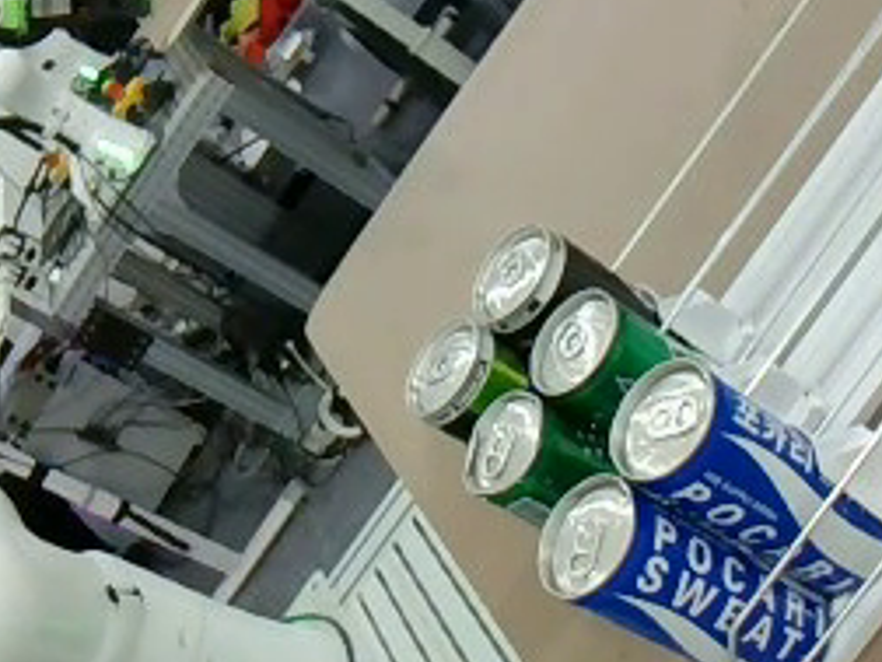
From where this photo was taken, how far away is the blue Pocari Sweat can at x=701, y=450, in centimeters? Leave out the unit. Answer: 46.8
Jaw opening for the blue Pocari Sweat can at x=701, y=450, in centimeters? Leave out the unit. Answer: 5.3
